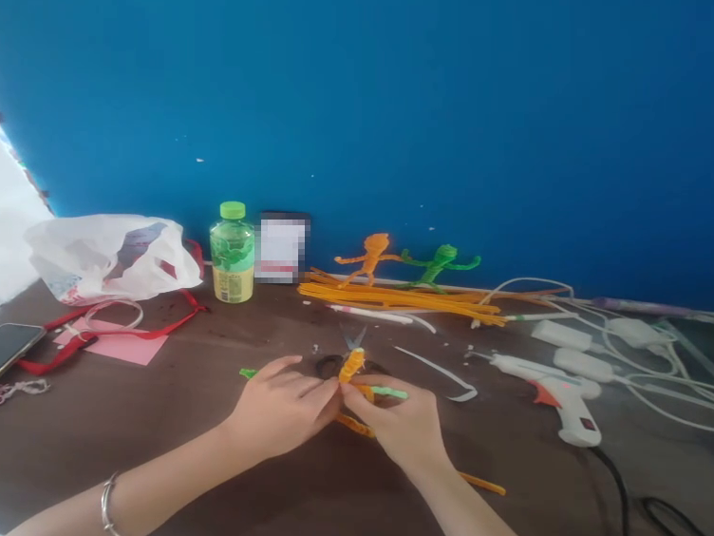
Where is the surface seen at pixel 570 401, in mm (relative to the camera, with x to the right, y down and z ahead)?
(228, 204, 439)

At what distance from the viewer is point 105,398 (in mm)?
259

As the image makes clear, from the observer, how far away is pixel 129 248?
1.433 ft

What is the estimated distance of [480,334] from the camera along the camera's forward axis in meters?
0.53

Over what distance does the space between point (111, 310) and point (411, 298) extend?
48.4 centimetres

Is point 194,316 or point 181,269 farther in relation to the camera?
point 194,316

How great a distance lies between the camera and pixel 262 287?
0.52m

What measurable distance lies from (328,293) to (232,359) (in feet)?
0.72

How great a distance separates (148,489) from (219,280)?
313 mm

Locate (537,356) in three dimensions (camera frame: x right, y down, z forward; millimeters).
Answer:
(231, 164, 517)

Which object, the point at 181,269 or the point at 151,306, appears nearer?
the point at 181,269

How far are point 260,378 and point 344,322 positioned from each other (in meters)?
0.23

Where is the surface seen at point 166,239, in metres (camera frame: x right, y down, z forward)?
(-0.222, -0.049, 0.321)

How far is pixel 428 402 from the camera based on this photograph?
0.30 m

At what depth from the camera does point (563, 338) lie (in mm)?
549

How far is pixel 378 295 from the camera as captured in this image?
1.792ft

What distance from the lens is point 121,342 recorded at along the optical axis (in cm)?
32.9

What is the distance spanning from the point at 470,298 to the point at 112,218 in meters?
0.57

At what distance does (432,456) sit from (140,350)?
1.134ft

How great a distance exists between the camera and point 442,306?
21.76 inches
